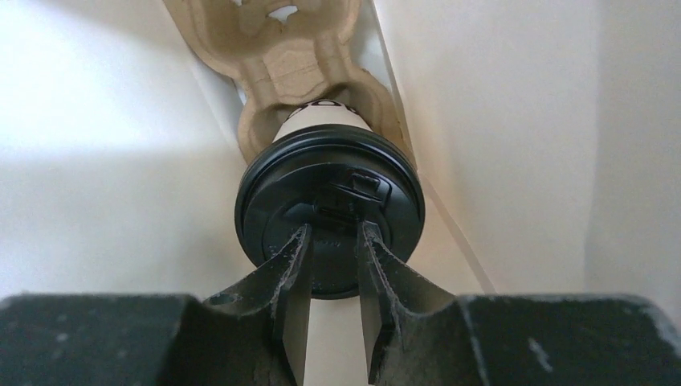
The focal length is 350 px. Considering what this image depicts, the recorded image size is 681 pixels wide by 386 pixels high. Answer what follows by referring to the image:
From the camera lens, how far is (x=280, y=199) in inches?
5.50

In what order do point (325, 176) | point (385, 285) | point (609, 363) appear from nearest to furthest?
point (609, 363), point (385, 285), point (325, 176)

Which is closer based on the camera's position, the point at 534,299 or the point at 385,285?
the point at 534,299

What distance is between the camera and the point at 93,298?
0.034m

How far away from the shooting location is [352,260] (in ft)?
0.518

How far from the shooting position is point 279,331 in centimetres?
6.6

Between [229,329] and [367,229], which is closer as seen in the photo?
[229,329]

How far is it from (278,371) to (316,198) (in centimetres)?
8.0

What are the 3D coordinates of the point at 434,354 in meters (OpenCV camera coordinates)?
(0.012, 0.021, 0.045)

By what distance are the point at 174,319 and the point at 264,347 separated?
0.026 metres

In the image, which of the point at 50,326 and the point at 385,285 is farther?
the point at 385,285

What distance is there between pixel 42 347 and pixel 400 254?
14.3 centimetres

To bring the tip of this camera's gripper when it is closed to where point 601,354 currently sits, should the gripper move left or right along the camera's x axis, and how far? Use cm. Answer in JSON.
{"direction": "right", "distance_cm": 2.5}

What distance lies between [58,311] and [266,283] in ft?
0.178

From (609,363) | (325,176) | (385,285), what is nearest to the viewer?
(609,363)

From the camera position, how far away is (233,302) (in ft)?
0.234

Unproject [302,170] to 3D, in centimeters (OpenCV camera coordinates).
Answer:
(-1.4, -0.9, 13.4)

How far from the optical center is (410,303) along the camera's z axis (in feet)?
0.233

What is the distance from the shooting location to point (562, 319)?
0.033 meters

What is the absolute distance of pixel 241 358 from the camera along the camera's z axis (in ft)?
0.171

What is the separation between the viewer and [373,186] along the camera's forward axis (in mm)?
140

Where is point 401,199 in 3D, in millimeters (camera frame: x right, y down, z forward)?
(26, 2, 144)

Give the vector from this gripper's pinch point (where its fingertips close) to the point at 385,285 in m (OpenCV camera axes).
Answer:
(0.013, 0.005, -0.065)

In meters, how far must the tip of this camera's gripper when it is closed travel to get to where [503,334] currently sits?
0.119

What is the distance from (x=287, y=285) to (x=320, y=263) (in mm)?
73
